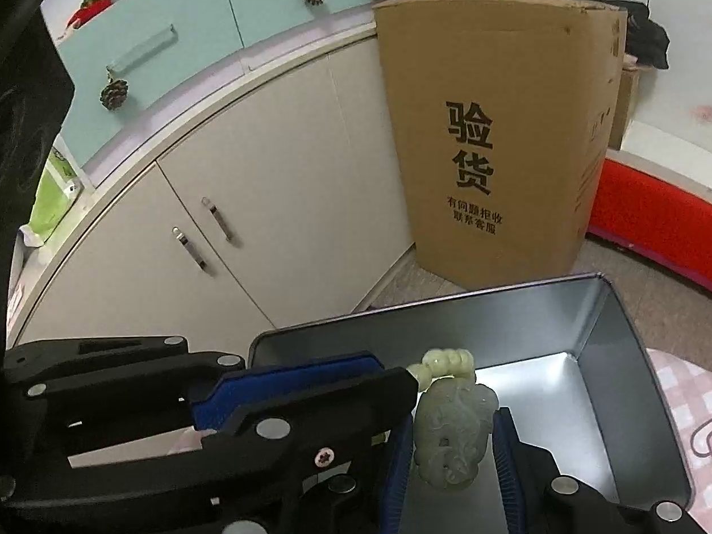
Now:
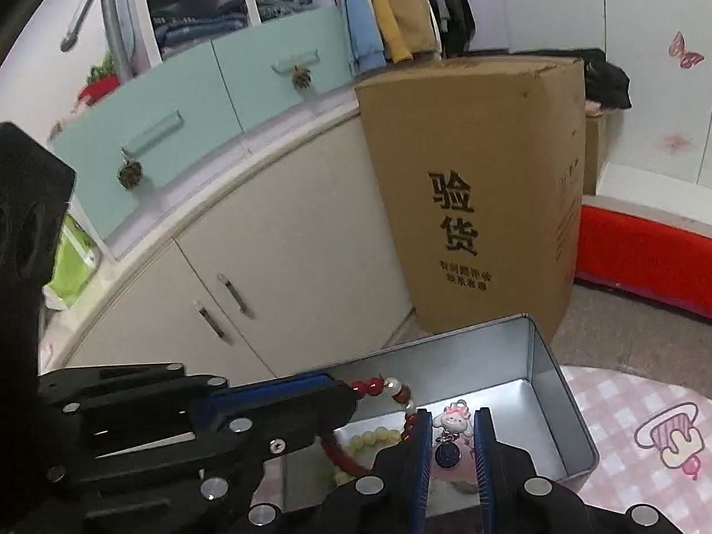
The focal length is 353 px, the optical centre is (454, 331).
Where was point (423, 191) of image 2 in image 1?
[437, 121]
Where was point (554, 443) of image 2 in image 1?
[602, 441]
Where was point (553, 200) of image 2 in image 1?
[581, 146]
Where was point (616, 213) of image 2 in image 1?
[640, 172]
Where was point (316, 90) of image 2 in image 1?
[330, 9]
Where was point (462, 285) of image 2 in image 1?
[470, 225]
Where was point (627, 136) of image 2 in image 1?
[658, 96]
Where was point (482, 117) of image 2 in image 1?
[515, 47]
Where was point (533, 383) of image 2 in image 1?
[580, 359]
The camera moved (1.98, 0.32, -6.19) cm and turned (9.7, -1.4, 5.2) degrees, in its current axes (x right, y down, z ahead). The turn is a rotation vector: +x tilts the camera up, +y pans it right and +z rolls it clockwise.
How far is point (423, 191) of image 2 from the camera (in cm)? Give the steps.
In image 1: (437, 121)
Lens distortion: too large to triangulate
Estimated depth ≈ 78.2 cm
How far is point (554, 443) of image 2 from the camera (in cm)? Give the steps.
In image 1: (602, 441)
Lens distortion: too large to triangulate
Estimated depth ≈ 20.7 cm
